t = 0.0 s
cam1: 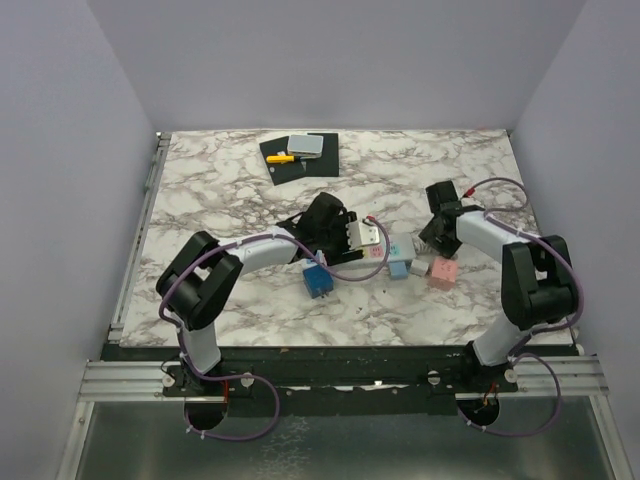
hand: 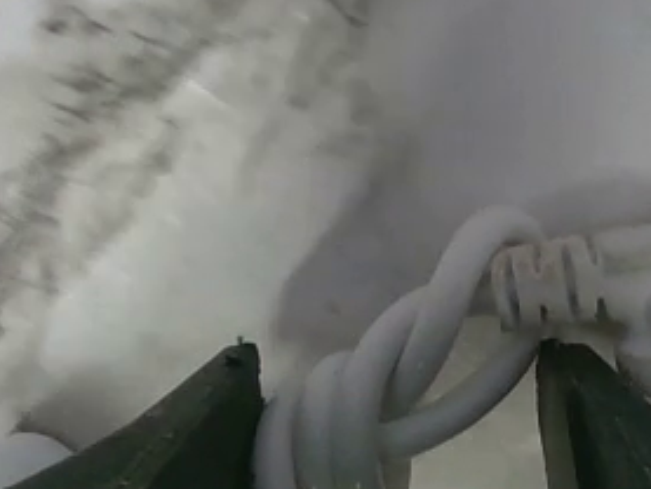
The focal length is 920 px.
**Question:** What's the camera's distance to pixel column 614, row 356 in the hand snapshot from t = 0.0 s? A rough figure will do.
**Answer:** 14 cm, roughly.

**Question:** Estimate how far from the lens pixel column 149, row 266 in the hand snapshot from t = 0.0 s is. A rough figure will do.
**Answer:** Close to 16 cm.

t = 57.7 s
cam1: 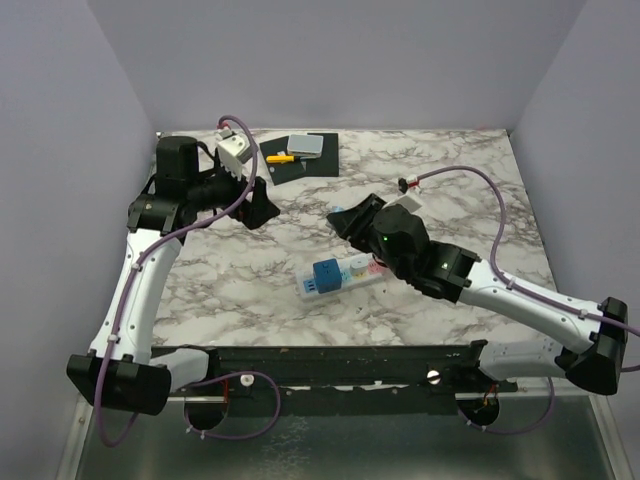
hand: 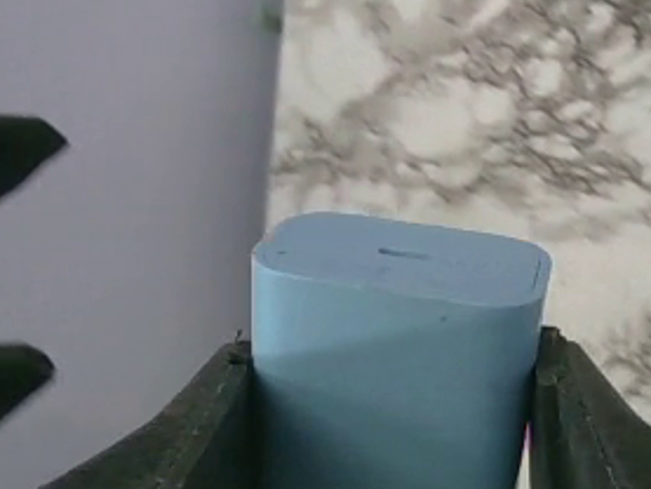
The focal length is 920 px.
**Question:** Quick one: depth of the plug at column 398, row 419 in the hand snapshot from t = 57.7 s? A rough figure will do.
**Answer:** 13 cm.

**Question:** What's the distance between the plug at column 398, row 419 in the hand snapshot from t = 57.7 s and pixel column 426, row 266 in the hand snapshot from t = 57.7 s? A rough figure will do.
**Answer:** I'd say 2 cm.

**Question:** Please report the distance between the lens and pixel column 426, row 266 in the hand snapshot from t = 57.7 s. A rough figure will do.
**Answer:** About 13 cm.

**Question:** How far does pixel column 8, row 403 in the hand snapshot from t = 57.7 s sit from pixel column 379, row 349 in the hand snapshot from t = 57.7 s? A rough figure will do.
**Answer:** About 13 cm apart.

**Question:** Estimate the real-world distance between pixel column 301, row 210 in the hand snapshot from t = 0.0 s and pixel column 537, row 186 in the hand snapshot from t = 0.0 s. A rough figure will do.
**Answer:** My estimate is 4 cm.

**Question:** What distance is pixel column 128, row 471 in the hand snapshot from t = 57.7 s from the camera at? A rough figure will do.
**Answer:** Its depth is about 10 cm.

